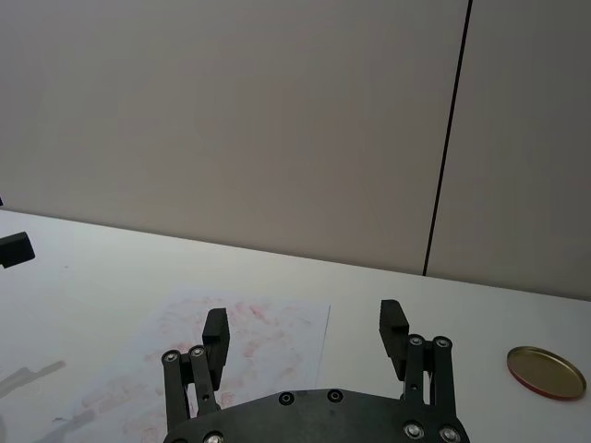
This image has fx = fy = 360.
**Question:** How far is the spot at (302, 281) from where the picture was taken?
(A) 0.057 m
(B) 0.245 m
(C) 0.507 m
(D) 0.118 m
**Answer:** C

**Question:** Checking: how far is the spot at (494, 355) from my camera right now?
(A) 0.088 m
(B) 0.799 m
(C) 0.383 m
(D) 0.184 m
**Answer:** C

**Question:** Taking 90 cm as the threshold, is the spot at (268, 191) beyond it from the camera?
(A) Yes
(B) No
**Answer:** B

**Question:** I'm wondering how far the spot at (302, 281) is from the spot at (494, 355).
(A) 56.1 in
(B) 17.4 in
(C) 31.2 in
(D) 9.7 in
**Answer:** D

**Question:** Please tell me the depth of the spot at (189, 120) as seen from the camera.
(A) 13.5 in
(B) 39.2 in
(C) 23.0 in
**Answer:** C

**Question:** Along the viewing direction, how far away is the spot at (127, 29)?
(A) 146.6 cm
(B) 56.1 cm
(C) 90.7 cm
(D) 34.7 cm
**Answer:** B

